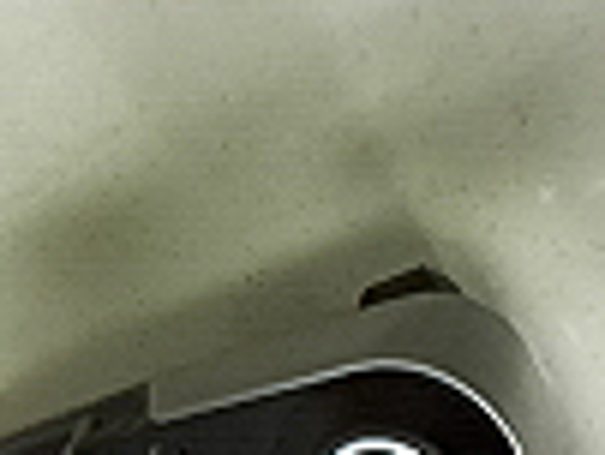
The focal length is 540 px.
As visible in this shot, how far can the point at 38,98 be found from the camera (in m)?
0.620

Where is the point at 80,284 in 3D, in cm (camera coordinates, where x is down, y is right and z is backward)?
(6.4, -24.9, -58.6)

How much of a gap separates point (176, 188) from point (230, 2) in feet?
0.649

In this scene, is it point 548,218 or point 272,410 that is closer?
point 272,410

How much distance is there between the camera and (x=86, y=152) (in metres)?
0.596

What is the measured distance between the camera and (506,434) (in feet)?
0.657

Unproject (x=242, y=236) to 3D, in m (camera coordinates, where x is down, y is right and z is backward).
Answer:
(0.009, -0.060, -0.537)

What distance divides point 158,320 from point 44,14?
390mm

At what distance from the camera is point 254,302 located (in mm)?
527

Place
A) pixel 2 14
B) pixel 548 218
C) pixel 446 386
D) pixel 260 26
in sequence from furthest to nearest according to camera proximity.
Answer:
pixel 2 14, pixel 260 26, pixel 548 218, pixel 446 386

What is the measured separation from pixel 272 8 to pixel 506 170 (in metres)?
0.270

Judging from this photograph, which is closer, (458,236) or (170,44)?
(458,236)

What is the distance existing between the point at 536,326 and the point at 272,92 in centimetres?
31.5

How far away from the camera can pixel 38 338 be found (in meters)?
0.598

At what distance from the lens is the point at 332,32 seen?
1.725 ft

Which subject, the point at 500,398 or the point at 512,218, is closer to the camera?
the point at 500,398

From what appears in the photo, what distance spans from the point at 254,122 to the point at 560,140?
26.8 centimetres

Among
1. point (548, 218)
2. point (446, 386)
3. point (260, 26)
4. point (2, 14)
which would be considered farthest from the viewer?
point (2, 14)

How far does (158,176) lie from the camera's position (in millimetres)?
568

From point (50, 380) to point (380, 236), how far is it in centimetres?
40.4

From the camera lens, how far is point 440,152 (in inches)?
19.29

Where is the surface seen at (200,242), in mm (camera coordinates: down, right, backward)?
(15, -105, -549)

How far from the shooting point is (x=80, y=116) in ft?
1.970
